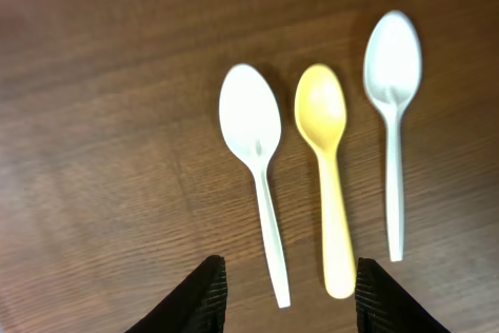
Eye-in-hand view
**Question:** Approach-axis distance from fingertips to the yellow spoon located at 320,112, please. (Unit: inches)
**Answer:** 5.4

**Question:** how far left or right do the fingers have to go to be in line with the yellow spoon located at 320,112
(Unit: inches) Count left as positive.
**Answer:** -0.7

